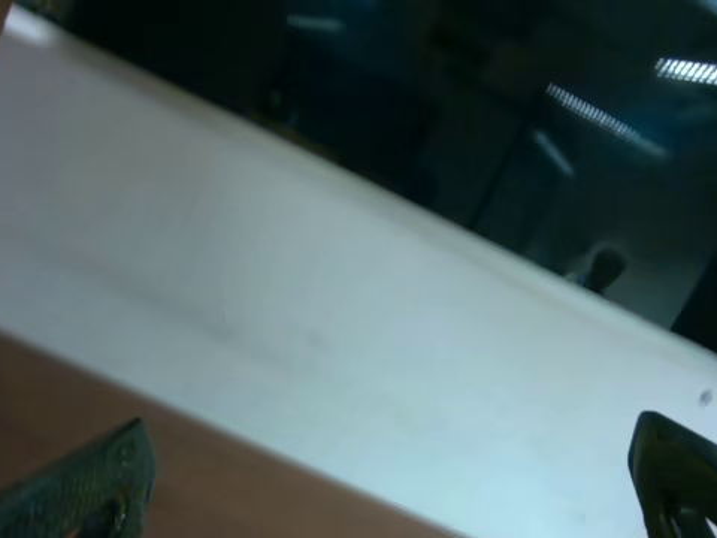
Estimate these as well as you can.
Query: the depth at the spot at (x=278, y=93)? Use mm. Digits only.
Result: 638
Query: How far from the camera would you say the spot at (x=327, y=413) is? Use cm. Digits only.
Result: 67.1
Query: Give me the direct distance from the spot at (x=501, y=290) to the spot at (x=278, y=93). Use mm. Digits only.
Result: 392
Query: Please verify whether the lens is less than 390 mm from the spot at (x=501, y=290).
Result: Nope.
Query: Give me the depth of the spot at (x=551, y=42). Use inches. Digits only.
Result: 24.0
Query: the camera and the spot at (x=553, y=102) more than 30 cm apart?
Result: Yep.
